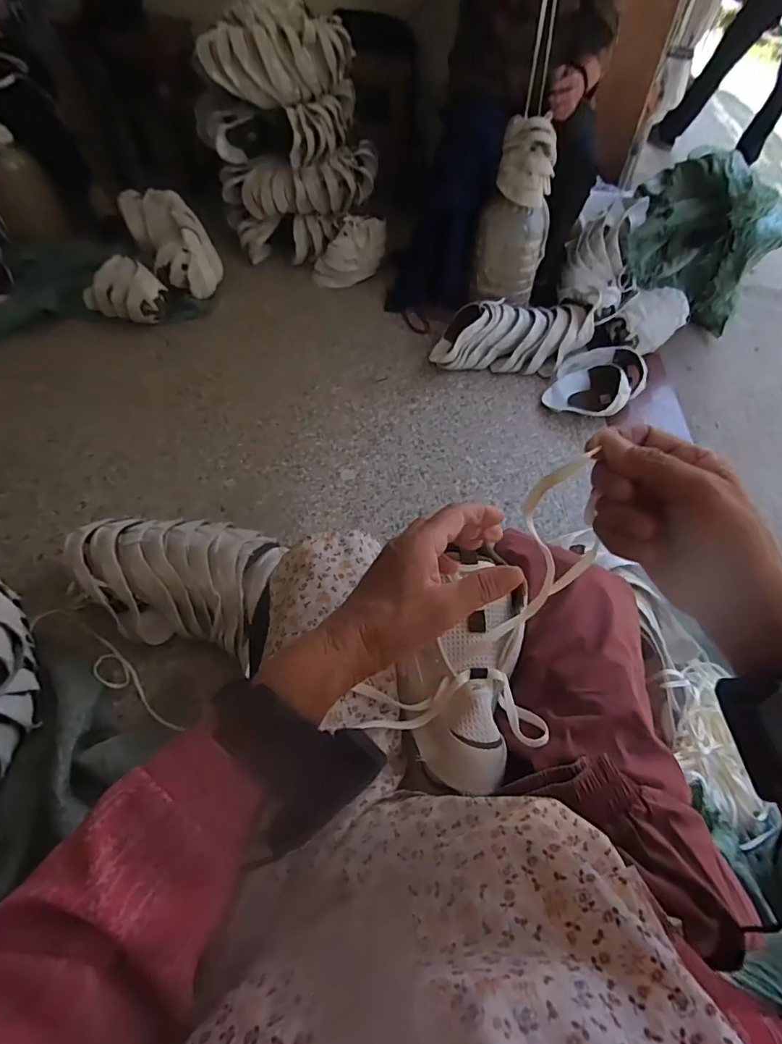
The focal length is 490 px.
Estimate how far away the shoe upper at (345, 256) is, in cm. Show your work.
Edge pixels: (378, 218), (330, 289)
Real size ≈ 25.7 cm
Apparent size = √((378 − 330)² + (289 − 218)²) = 86 px
Distance = focal length × real size ÷ apparent size = 490 × 25.7 ÷ 86 = 146.4 cm
